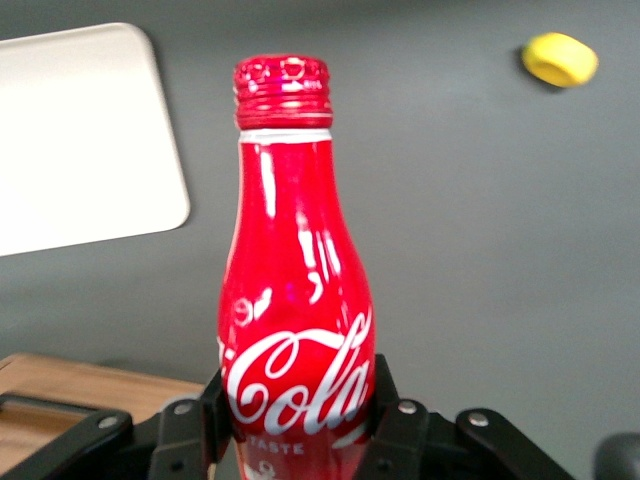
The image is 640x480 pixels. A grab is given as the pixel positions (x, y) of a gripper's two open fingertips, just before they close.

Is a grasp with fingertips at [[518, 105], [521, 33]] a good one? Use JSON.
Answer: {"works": false, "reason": "slips"}

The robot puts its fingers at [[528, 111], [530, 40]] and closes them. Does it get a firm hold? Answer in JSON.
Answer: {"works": false, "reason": "slips"}

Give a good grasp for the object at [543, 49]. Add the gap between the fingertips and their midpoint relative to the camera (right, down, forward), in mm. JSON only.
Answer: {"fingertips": [[540, 86], [570, 34]], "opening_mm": 68, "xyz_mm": [296, -230, 489]}

